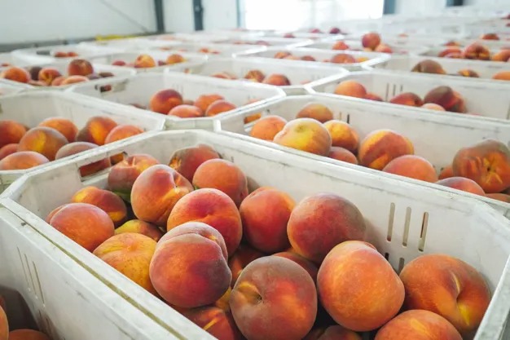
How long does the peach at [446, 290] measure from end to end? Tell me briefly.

91mm or so.

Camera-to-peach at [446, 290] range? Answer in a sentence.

It's about 598mm away.

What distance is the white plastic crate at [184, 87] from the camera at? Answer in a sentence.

The white plastic crate at [184, 87] sits about 1311mm away.

